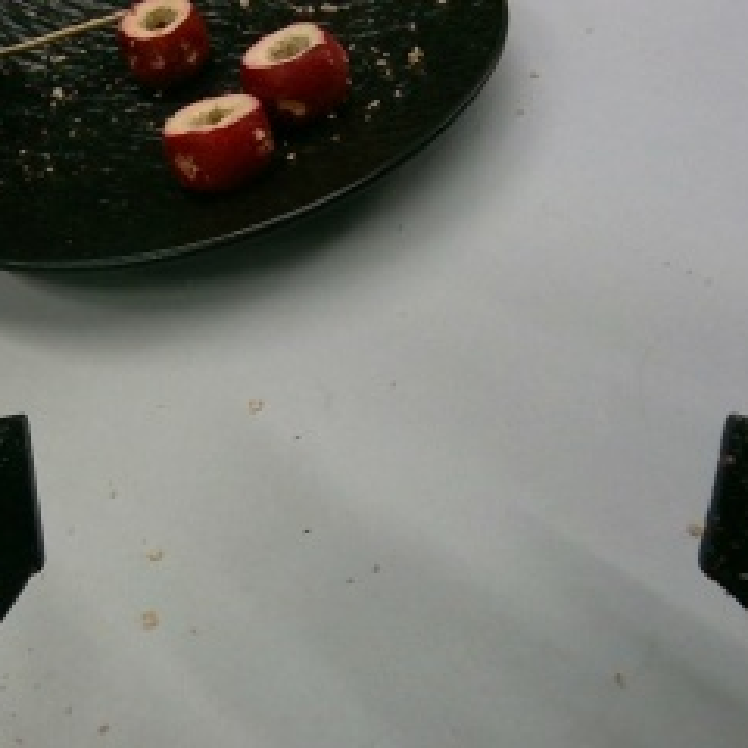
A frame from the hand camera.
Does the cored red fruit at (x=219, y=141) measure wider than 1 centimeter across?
Yep.
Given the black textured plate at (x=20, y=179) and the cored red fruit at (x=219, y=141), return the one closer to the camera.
The cored red fruit.
